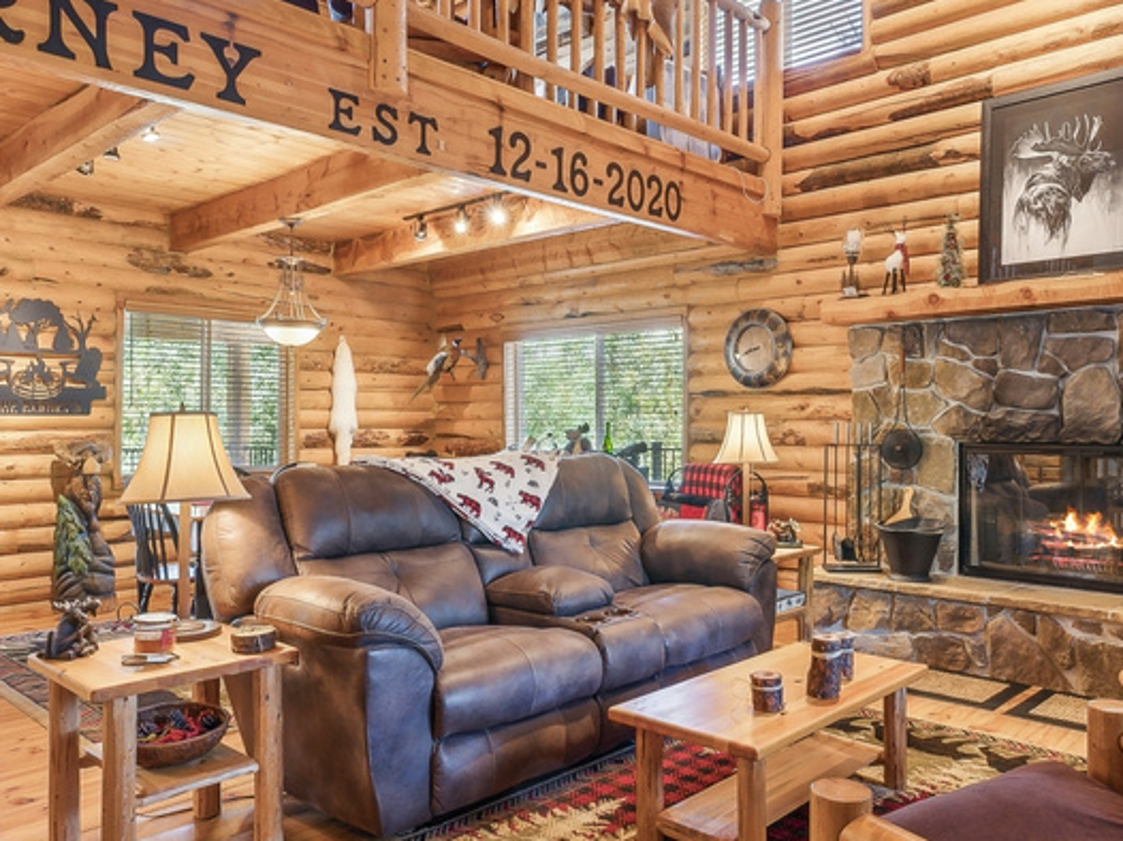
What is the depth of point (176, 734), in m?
2.505
